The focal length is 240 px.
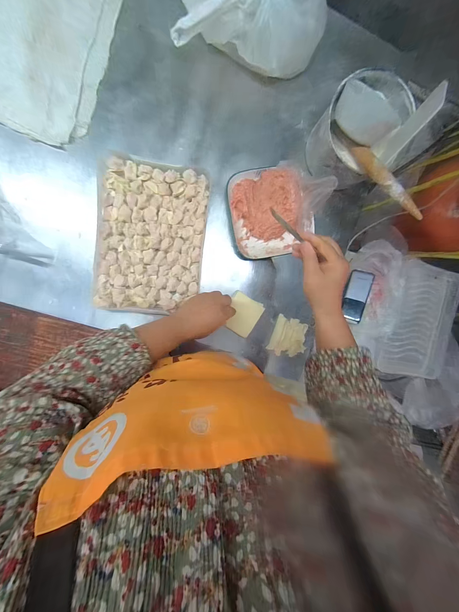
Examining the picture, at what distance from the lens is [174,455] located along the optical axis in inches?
7.05

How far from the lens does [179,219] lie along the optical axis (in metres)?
0.49

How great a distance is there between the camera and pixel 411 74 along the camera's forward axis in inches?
23.13

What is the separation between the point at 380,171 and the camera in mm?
416

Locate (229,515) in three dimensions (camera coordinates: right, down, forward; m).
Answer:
(0.000, 0.148, 0.168)

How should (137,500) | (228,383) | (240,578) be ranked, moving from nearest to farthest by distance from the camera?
1. (240,578)
2. (137,500)
3. (228,383)

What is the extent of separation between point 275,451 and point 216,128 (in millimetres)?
583

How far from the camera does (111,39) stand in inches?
17.63

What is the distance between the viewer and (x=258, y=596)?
13.2cm

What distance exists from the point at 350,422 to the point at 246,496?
0.22 m

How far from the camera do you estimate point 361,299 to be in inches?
22.59

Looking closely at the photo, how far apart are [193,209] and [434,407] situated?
868mm

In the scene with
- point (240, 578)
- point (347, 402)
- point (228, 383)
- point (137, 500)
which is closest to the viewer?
point (240, 578)

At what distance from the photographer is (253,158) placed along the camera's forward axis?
0.52 m

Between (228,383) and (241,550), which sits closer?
(241,550)

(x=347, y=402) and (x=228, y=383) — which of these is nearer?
(x=228, y=383)

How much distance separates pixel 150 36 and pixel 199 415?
2.194ft

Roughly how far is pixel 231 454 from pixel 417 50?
35.47 inches

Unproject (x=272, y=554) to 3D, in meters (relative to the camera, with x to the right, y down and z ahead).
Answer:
(0.027, 0.153, 0.146)

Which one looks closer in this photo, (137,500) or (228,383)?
(137,500)

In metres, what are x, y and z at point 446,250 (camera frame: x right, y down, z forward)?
(0.746, -0.191, 0.818)

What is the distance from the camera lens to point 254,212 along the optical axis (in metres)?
0.50

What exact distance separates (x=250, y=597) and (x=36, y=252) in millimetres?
605
